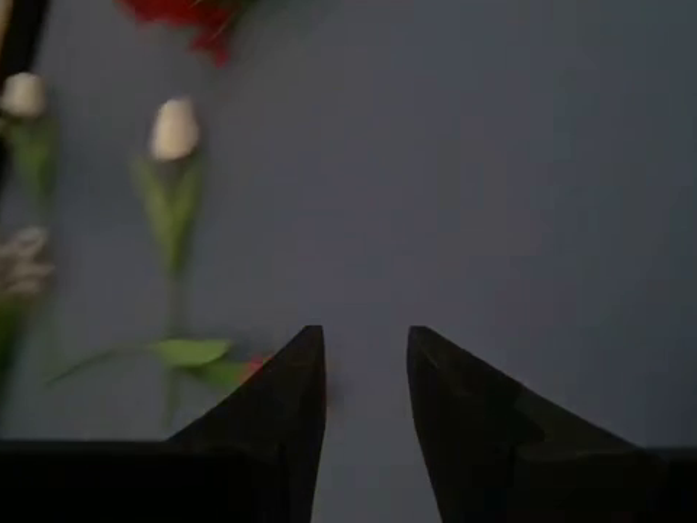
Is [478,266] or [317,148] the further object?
[317,148]

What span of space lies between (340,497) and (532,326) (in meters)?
0.146

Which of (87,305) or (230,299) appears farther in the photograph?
(87,305)

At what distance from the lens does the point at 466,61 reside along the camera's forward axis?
0.847ft

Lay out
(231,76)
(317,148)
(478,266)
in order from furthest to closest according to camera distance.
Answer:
(231,76) → (317,148) → (478,266)

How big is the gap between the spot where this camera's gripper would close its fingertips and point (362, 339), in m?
0.166

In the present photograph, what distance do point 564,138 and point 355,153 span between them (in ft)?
0.380

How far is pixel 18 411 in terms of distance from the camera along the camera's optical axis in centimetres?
47.1

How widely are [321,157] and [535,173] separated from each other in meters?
0.130

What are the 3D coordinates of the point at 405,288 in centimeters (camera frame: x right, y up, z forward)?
(3.1, -1.5, 26.3)

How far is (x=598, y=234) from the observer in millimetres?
217

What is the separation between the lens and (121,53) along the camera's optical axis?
0.435 metres

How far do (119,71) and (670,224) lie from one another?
1.476 feet

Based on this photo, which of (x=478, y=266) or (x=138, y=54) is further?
(x=138, y=54)

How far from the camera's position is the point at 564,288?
22.2 cm

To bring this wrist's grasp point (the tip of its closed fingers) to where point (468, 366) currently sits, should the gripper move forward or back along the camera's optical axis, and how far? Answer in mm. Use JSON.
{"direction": "back", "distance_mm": 27}

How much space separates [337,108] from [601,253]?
0.174m

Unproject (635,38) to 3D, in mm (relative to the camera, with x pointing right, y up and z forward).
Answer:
(129, 100, 218)

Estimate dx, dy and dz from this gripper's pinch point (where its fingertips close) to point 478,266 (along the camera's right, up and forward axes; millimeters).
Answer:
(61, 17, 134)

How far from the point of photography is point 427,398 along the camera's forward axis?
8.8 cm

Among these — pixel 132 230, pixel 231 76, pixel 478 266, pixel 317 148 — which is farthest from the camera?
pixel 132 230

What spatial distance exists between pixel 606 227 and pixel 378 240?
0.115 metres

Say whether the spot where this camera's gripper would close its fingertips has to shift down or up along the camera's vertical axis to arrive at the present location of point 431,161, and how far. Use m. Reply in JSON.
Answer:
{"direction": "up", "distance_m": 0.074}

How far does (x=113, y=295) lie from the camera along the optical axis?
1.322 feet

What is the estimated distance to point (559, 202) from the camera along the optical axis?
0.227 meters

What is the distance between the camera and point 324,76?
30.7 centimetres

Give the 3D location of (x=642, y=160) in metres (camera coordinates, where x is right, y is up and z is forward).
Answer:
(0.128, 0.044, 0.211)
